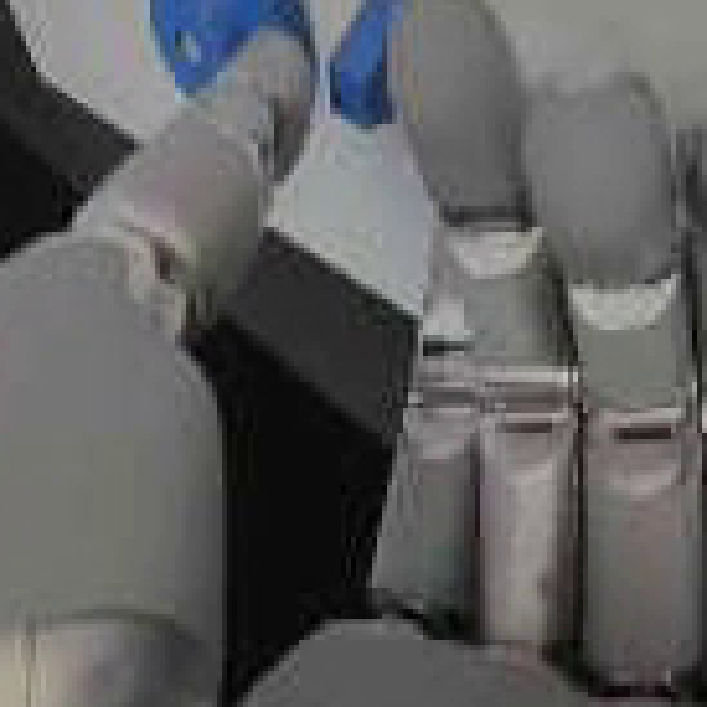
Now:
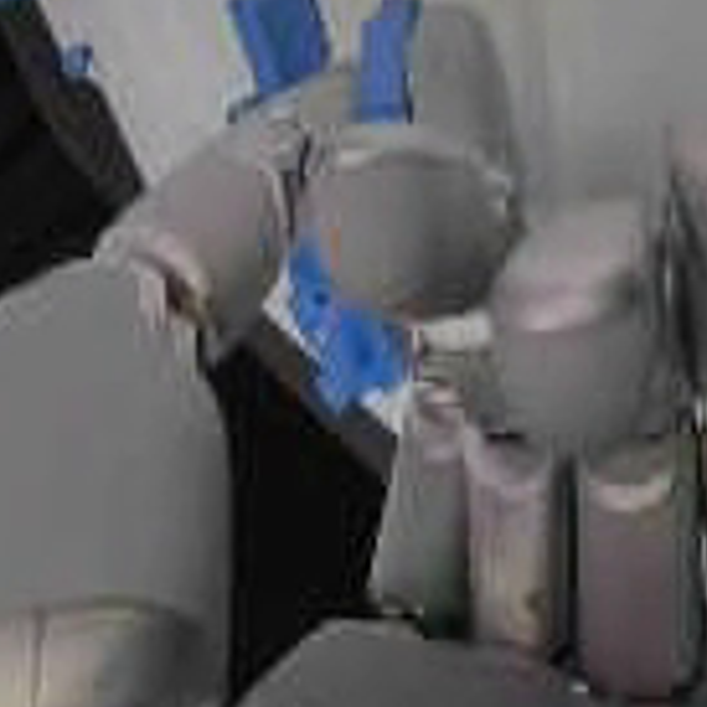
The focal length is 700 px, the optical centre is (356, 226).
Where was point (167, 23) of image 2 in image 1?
out of view
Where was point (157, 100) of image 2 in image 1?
out of view
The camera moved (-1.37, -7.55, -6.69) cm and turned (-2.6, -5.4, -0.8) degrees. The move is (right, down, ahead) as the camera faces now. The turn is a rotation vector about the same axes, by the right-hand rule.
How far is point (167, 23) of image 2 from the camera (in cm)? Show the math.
Same point in image 1: out of view, so can't triangulate
Depth ≈ 25.3 cm
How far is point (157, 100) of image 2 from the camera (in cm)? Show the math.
Same point in image 1: out of view, so can't triangulate
Depth ≈ 31.2 cm
